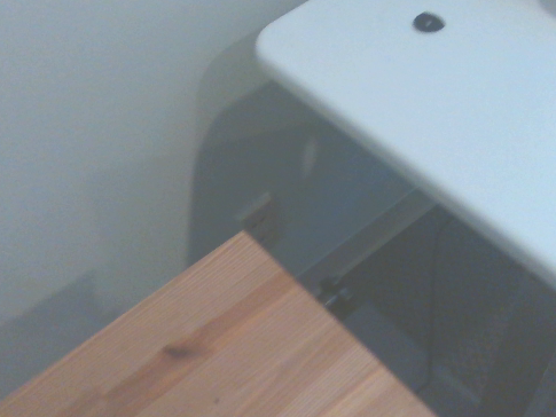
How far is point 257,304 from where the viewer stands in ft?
1.927

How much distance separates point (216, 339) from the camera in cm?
56.7

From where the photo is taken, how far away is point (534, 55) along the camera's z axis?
0.715 metres

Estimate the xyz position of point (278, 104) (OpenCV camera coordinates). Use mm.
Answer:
(0, -148, 991)

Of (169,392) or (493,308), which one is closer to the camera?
(169,392)

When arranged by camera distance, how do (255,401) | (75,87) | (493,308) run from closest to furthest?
(255,401)
(75,87)
(493,308)

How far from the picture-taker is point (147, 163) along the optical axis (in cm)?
88.2

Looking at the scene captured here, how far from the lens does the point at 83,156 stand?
2.634 ft

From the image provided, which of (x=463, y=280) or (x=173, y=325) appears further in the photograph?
(x=463, y=280)

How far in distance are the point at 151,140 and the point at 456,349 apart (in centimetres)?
76.1

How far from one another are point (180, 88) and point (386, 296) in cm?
73.3

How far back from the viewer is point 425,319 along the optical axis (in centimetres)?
136.8

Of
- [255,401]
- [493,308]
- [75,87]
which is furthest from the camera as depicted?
[493,308]

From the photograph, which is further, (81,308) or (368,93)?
(81,308)

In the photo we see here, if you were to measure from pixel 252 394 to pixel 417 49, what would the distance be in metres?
0.407

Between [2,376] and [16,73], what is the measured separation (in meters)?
0.471

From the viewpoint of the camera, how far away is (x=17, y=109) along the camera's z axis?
0.707 m

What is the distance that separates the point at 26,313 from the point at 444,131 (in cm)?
58.4

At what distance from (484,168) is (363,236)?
80.7 cm

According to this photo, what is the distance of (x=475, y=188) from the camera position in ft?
2.025

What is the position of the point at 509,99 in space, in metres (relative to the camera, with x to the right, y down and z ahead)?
(0.222, -0.105, 0.680)

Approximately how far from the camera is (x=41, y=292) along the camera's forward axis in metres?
0.901

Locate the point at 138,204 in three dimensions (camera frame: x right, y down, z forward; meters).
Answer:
(-0.186, -0.005, 0.919)
